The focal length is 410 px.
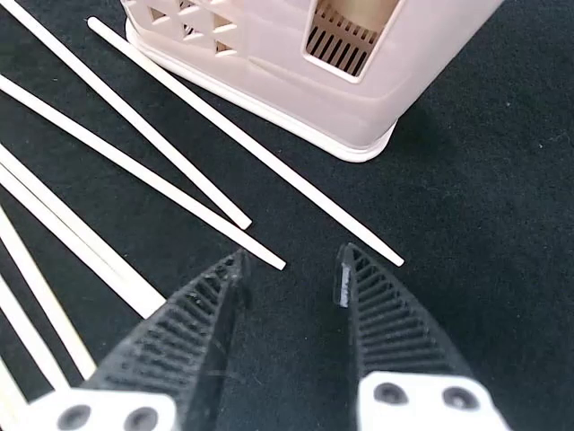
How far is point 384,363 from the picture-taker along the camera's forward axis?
88mm

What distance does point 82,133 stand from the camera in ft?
0.617

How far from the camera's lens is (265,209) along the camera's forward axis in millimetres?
187

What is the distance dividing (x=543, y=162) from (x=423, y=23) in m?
0.135

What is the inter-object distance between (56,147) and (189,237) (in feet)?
0.240

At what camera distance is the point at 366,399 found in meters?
0.077

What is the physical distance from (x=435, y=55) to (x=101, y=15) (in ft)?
0.546

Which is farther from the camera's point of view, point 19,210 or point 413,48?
point 19,210

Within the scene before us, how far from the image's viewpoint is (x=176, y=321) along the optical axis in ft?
0.325

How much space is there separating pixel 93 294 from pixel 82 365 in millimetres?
28

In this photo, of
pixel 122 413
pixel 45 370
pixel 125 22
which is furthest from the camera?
pixel 125 22

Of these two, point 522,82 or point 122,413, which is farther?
point 522,82

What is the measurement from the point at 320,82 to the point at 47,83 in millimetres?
131

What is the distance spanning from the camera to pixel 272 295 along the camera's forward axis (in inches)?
6.98

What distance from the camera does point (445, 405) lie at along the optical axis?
0.246ft

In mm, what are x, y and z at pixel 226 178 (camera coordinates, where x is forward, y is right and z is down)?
(189, -26, -14)

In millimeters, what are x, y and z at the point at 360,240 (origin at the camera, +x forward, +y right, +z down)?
(186, 36, 14)

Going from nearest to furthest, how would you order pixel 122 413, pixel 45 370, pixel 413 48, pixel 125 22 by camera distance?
1. pixel 122 413
2. pixel 413 48
3. pixel 45 370
4. pixel 125 22

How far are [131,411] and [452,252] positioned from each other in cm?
15.8

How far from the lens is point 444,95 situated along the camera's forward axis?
0.210m

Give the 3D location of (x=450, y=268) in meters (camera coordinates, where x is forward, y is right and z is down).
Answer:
(0.187, 0.077, 0.027)

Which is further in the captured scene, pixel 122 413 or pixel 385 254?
pixel 385 254

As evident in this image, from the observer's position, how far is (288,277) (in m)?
0.180
